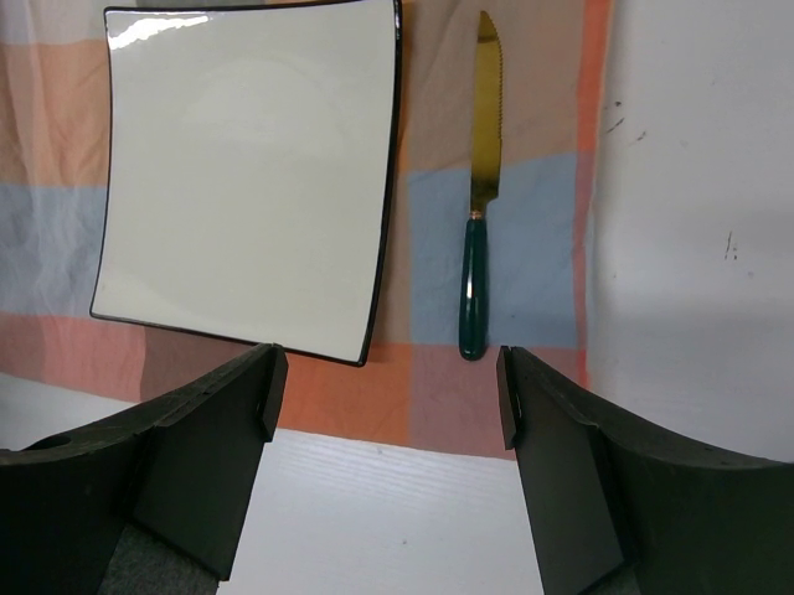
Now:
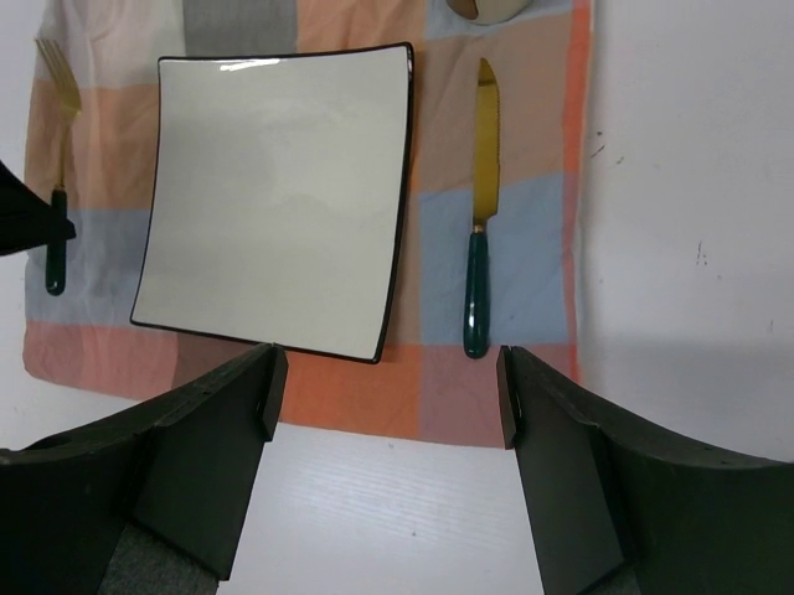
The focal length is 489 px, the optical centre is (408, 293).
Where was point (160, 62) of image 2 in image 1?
[107, 13]
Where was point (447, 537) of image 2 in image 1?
[440, 546]
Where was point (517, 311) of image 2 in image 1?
[520, 310]
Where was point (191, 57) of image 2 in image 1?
[142, 8]
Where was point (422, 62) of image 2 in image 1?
[412, 16]
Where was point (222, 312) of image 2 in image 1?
[192, 305]
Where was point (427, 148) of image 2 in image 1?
[417, 119]
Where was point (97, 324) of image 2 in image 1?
[57, 314]
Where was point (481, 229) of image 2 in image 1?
[480, 216]
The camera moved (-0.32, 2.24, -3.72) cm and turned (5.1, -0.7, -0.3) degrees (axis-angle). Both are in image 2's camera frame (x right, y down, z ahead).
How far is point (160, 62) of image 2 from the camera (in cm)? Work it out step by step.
Same point in image 1: (107, 13)
Lens distortion: small
With the camera's turn undone = (107, 13) rotated by (-5.1, 0.7, 0.3) degrees = (130, 68)
Parallax in x = 130 - 160 = -30 px
Pixels from centre = 130 - 408 = -278 px
Depth = (focal length * move right - pixels from centre * move ahead) / parallax = (489 * (-0.32) - (-278) * (-3.72)) / (-30) = (-156.48 - 1034.16) / (-30) = -1190.64 / (-30) = 39.7 cm
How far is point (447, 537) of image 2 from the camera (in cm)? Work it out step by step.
Same point in image 1: (440, 546)
Lens distortion: small
With the camera's turn undone = (440, 546) rotated by (-5.1, 0.7, 0.3) degrees = (446, 604)
Parallax in y = 604 - 537 = 67 px
Pixels from centre = 604 - 293 = 311 px
Depth = (focal length * move down - pixels from centre * move ahead) / parallax = (489 * 2.24 - 311 * (-3.72)) / 67 = (1095.36 - (-1156.92)) / 67 = 2252.28 / 67 = 33.6 cm
